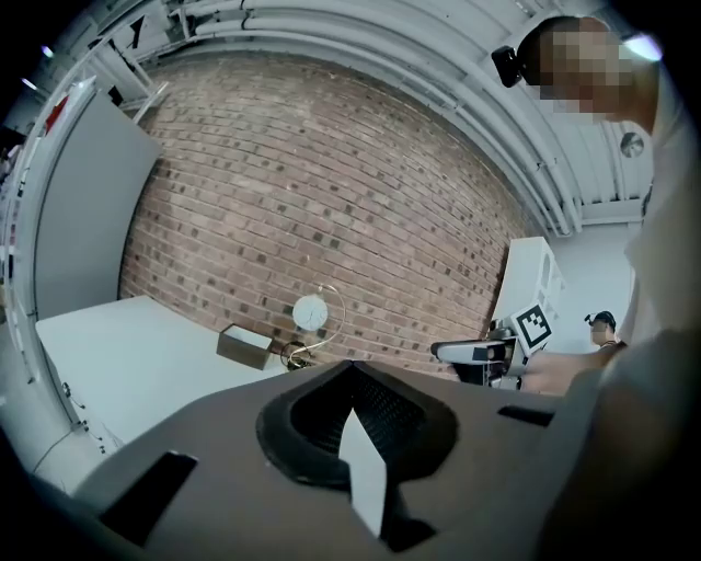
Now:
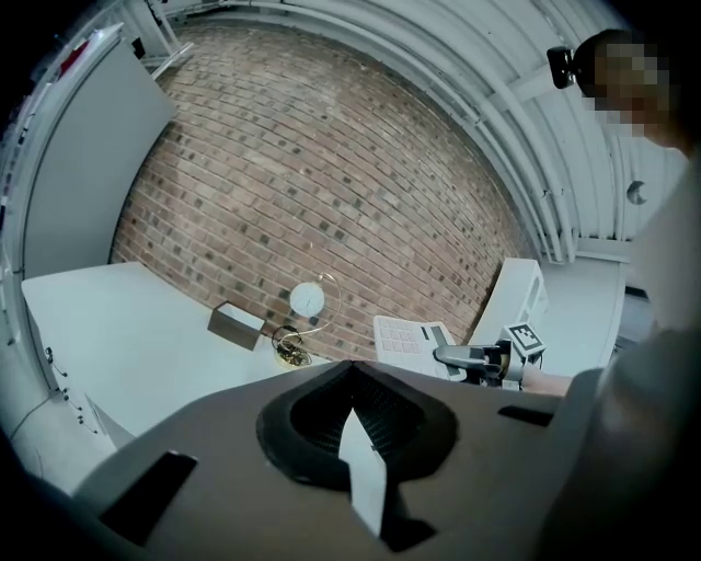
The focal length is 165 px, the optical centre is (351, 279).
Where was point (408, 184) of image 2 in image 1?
[396, 182]
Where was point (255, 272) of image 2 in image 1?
[257, 292]
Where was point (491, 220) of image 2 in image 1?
[489, 204]
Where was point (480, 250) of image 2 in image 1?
[483, 236]
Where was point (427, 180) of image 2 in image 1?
[416, 174]
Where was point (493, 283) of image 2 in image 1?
[503, 268]
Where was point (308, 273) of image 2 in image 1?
[308, 286]
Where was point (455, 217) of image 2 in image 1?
[451, 207]
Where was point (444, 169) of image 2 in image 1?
[431, 160]
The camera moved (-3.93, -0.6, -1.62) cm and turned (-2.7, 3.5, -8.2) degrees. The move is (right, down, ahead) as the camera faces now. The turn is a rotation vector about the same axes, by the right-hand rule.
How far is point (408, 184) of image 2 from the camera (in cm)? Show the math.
Match in image 1: (396, 182)
Lens distortion: too large to triangulate
Depth by eye ≈ 78.1 cm
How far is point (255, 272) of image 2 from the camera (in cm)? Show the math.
Match in image 1: (257, 292)
Lens distortion: too large to triangulate
Depth by eye ≈ 66.1 cm
